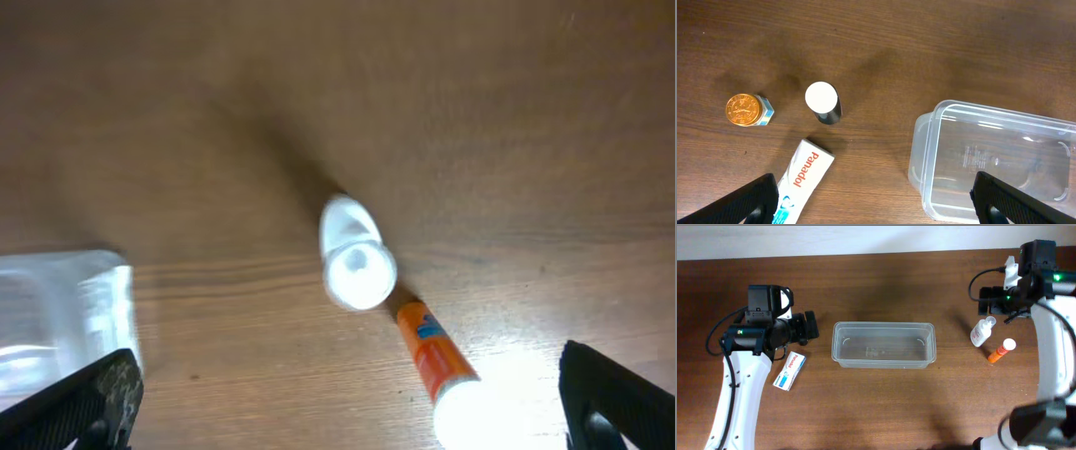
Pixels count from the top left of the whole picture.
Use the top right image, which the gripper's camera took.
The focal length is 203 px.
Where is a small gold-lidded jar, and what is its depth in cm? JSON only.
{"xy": [748, 110], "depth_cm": 24.0}
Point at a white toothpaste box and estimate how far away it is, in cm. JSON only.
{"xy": [802, 180], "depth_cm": 26.1}
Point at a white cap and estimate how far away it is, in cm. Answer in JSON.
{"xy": [822, 103], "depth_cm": 19.7}
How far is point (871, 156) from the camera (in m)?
0.31
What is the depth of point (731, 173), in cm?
27.8
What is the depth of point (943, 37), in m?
0.34
